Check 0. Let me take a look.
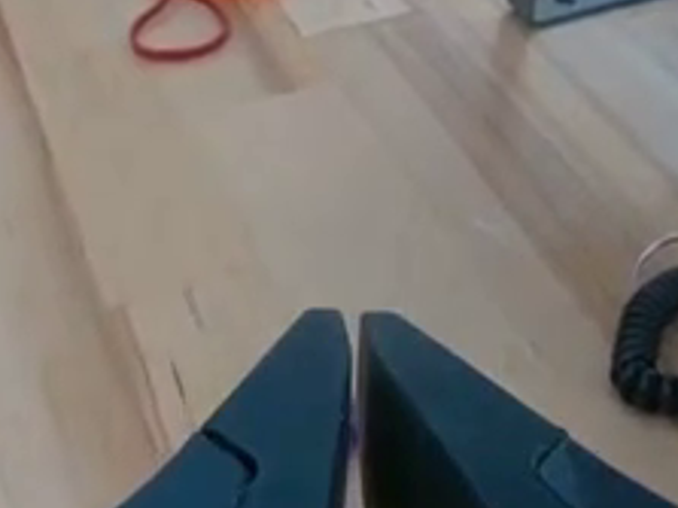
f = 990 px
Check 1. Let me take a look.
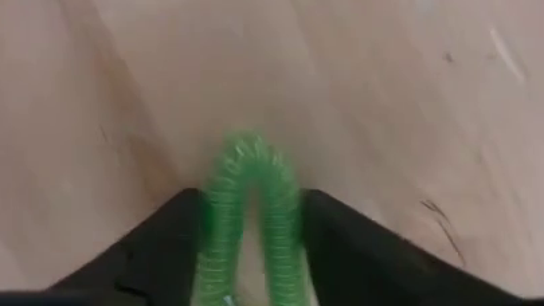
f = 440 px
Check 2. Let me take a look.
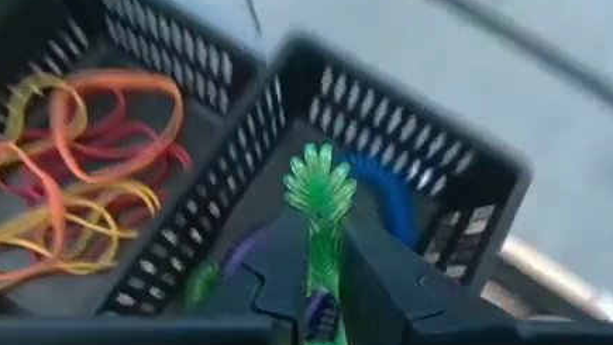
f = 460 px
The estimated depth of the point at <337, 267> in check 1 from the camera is 0.086 meters.
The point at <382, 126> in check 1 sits 0.108 meters from the camera.
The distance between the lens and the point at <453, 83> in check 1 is 0.107 meters.
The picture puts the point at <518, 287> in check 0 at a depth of 0.258 meters.
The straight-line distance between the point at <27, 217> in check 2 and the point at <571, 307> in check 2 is 0.283 meters.
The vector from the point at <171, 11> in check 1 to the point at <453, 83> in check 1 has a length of 0.068 meters.
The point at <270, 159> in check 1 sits 0.105 meters from the camera.
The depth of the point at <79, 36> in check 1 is 0.092 meters.
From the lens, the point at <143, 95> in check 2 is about 0.230 meters away.
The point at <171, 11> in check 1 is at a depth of 0.093 meters.
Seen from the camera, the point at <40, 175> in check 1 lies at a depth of 0.100 meters.
